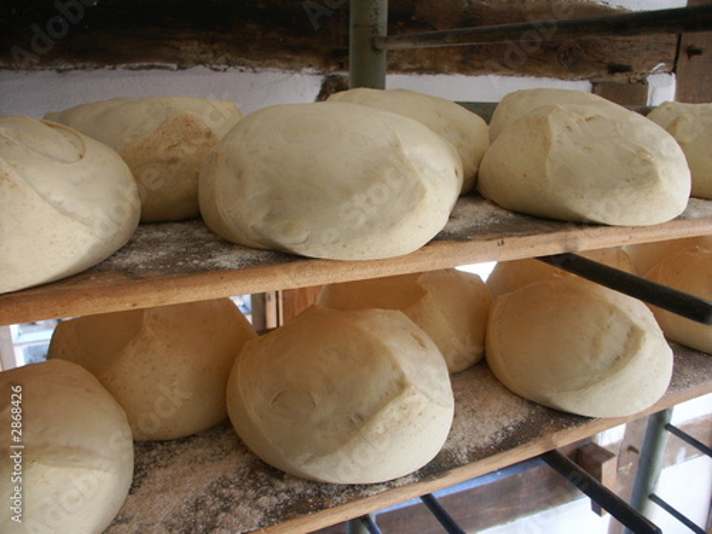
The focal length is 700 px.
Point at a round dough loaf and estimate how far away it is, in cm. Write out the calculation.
Location: (331, 182)
Edge pixels: (202, 180), (459, 182)
Size in the image = √((459 - 202)² + (182 - 180)²) = 257 px
Real size ≈ 26.0 cm
Depth = focal length × real size / size in the image = 700 × 26.0 / 257 = 70.8 cm
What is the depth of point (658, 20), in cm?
76.2
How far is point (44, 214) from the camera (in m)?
0.62
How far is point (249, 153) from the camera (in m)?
0.73
